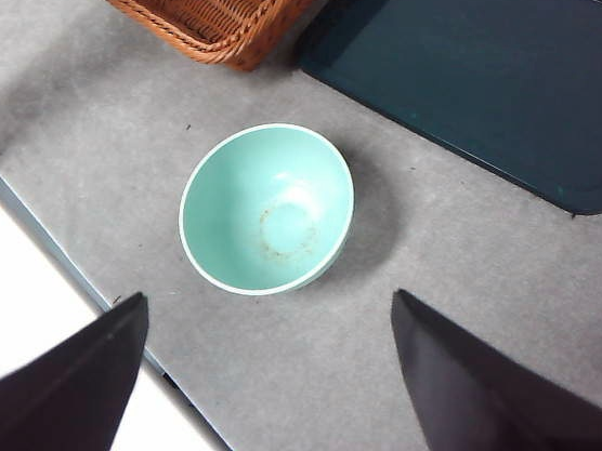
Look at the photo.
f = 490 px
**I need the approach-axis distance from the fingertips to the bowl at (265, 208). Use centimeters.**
Close to 24.2cm.

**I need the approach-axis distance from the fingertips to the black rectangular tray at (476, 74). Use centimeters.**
Close to 26.4cm.

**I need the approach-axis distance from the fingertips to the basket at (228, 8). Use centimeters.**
Close to 38.4cm.

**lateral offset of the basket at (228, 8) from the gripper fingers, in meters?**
Estimate: 0.037m to the left.

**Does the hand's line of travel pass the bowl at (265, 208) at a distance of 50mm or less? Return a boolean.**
False

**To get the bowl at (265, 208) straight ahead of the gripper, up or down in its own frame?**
Move the gripper down.

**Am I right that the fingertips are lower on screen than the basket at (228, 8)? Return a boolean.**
True.

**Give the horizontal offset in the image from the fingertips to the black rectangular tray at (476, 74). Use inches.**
It comes to 6.0in to the right.

